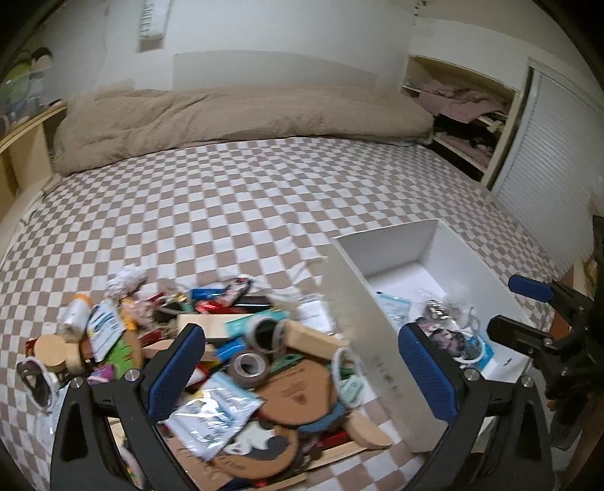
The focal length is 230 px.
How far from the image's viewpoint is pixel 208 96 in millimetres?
741

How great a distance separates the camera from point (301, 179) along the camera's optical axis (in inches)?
25.34

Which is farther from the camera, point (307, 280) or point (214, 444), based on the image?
point (307, 280)

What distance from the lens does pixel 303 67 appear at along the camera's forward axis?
0.905 metres

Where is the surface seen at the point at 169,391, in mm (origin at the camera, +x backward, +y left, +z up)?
(-68, 50, -51)

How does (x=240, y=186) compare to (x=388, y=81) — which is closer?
(x=240, y=186)

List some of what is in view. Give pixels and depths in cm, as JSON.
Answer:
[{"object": "brown tape roll", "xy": [249, 365], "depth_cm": 23.1}, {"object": "cork disc", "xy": [298, 393], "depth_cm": 22.7}, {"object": "box", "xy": [362, 332], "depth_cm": 27.4}, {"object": "foil packet", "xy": [211, 412], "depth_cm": 19.1}, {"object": "open closet", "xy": [464, 110], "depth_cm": 82.2}, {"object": "wooden block", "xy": [302, 336], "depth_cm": 26.9}]

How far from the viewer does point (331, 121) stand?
866mm

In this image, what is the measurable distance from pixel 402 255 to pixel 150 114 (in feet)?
3.196

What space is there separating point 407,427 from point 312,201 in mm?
515

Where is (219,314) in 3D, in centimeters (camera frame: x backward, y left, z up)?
(-27.7, 10.2, -7.0)

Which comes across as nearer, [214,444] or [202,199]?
[214,444]

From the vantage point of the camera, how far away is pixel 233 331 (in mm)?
262

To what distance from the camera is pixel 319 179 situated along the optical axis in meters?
0.663

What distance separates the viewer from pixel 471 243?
0.558 m

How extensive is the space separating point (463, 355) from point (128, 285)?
571 millimetres

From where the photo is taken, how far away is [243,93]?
79.4 cm

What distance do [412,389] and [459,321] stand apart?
23.6 cm
